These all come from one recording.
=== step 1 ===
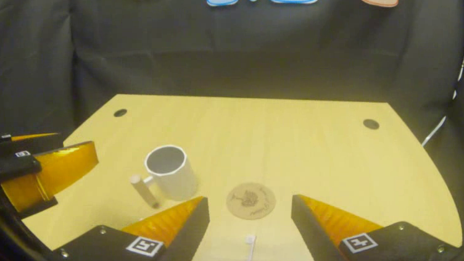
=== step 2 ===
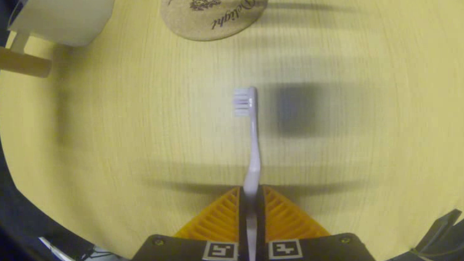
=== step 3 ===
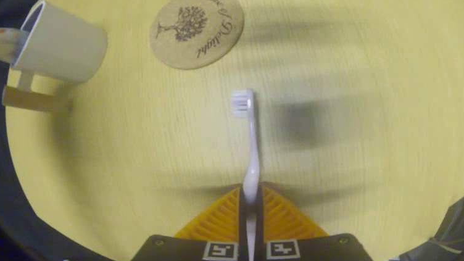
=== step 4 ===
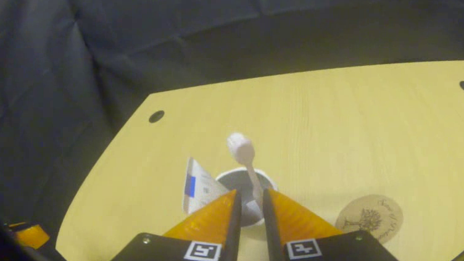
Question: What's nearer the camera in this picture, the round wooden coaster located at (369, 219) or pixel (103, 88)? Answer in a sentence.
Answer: Pretty sure it's the round wooden coaster located at (369, 219).

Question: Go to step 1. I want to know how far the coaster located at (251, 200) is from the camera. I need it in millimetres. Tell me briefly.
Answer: 334 millimeters.

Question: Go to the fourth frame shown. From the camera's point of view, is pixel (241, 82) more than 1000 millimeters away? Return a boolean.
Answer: False

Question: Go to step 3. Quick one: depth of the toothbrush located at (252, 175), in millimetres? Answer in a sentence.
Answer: That's 149 millimeters.

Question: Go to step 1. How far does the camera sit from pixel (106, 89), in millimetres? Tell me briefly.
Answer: About 879 millimeters from the camera.

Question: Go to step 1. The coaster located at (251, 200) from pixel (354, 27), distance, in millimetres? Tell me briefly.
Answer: ~574 millimeters

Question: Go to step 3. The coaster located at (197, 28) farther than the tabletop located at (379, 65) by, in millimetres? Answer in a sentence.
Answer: My estimate is 31 millimeters.

